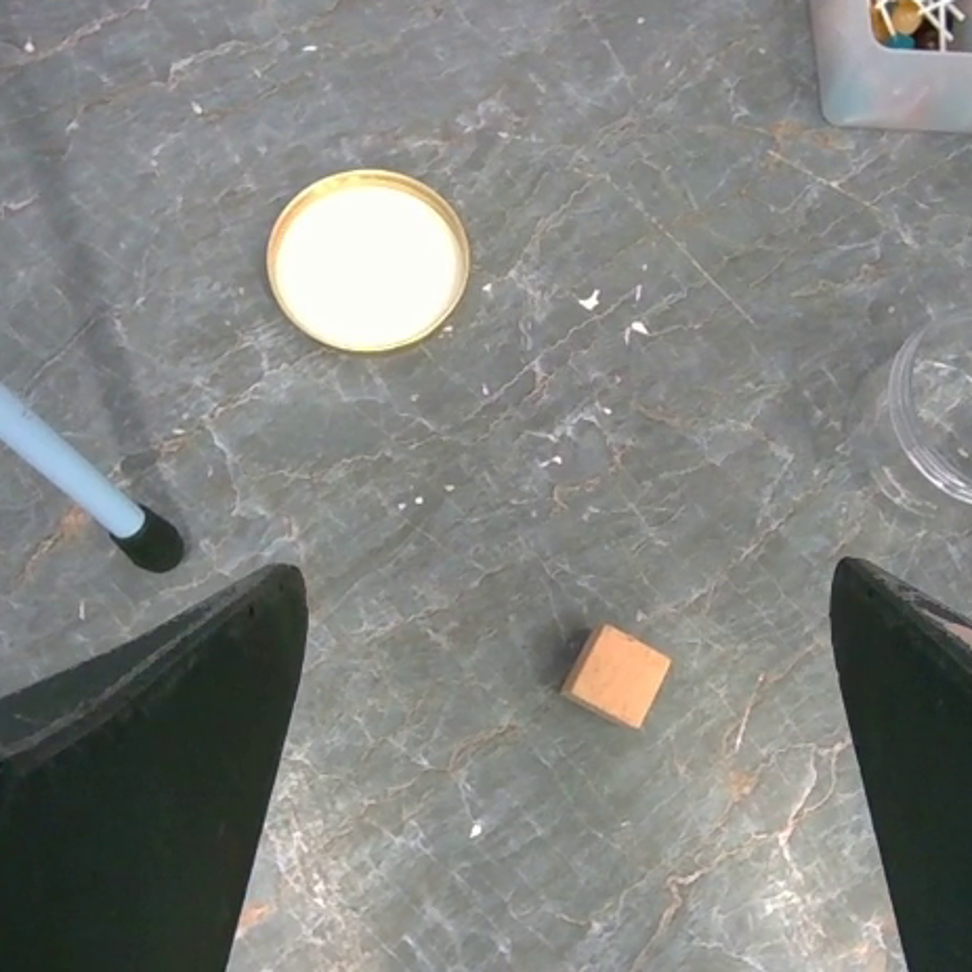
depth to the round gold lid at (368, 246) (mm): 399
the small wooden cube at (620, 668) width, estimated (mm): 33
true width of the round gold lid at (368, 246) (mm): 87
